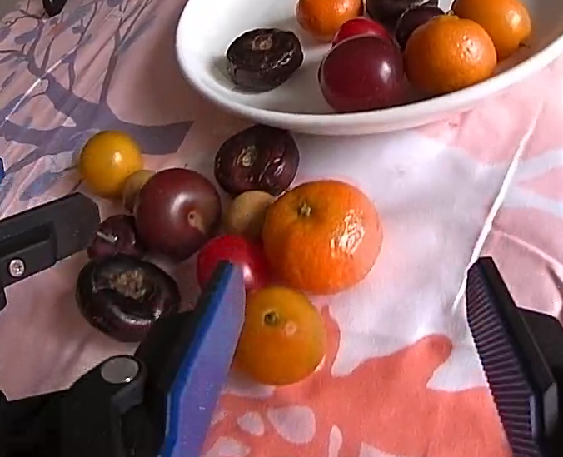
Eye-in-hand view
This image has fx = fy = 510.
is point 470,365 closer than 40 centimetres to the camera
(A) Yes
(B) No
(A)

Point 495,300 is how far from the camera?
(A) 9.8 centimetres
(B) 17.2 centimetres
(A)

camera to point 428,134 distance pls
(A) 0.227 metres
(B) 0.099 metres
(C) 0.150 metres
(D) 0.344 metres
(A)

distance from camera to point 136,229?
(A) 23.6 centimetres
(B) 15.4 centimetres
(A)

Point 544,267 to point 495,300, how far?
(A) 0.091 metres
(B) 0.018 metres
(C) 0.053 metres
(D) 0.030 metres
(A)

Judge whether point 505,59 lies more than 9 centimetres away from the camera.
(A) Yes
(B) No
(A)

